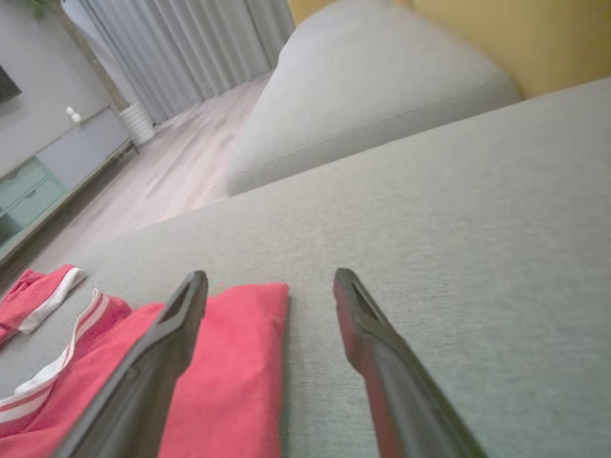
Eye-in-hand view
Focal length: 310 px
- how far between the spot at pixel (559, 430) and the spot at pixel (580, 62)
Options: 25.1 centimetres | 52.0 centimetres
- 52.0 centimetres
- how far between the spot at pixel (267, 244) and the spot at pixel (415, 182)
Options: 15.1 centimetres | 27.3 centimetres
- 15.1 centimetres
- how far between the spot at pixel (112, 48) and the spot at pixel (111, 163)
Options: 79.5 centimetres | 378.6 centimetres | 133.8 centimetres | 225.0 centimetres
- 133.8 centimetres
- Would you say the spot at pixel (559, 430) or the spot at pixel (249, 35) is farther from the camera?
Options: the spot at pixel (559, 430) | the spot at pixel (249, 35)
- the spot at pixel (249, 35)
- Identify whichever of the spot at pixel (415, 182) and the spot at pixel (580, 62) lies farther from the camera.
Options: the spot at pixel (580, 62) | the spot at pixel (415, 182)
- the spot at pixel (580, 62)
